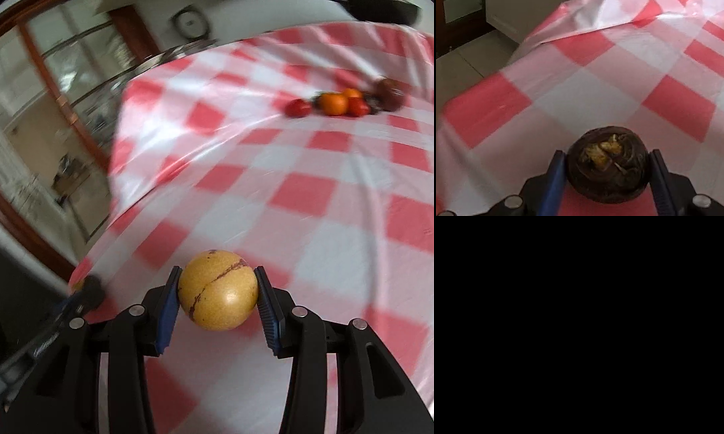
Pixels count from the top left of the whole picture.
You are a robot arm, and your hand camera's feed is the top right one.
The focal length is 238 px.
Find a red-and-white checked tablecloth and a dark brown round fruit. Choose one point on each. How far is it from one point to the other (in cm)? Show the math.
Red-and-white checked tablecloth: pixel (648, 76), depth ≈ 21.0 cm
Dark brown round fruit: pixel (607, 170), depth ≈ 10.1 cm
Difference across the image ≈ 6.3 cm
Depth difference = 21.0 - 10.1 = 10.9 cm
Straight-line distance = √(difference across the image² + depth difference²) = √(6.3² + 10.9²) = 12.6 cm
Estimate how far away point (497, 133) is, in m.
0.13
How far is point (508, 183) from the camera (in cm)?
11.5
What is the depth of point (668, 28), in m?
0.29
